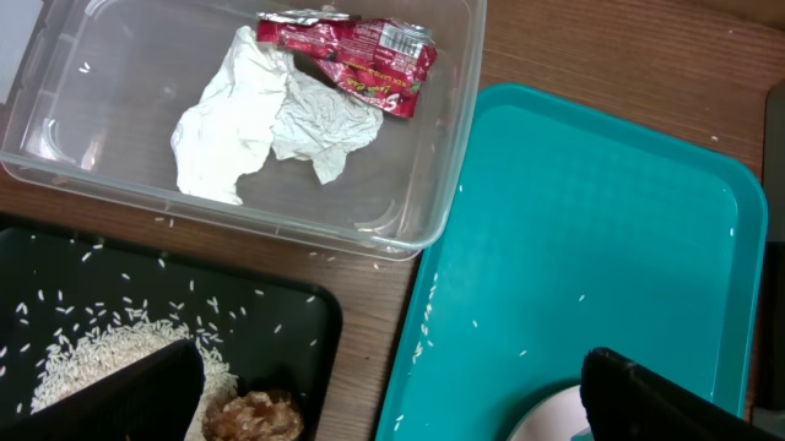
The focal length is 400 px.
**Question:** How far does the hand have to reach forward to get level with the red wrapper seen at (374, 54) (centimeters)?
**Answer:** 27.1 cm.

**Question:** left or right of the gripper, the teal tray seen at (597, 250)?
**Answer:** Right.

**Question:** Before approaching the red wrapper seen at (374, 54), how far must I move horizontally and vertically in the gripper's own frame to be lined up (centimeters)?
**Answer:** Left by 1.5 cm / up by 5.3 cm.

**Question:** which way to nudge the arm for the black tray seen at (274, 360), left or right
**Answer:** Left.

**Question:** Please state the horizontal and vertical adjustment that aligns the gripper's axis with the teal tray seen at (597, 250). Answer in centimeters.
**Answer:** Right by 18.2 cm / down by 10.6 cm.

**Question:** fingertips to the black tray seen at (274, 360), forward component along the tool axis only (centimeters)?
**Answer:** 15.4 cm.

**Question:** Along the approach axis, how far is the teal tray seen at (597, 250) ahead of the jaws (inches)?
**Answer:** 9.3 in.

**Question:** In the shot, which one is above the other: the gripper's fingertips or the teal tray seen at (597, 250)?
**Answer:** The teal tray seen at (597, 250).

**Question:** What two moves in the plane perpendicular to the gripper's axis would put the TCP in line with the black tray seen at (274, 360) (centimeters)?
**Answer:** Left by 9.0 cm / down by 15.6 cm.

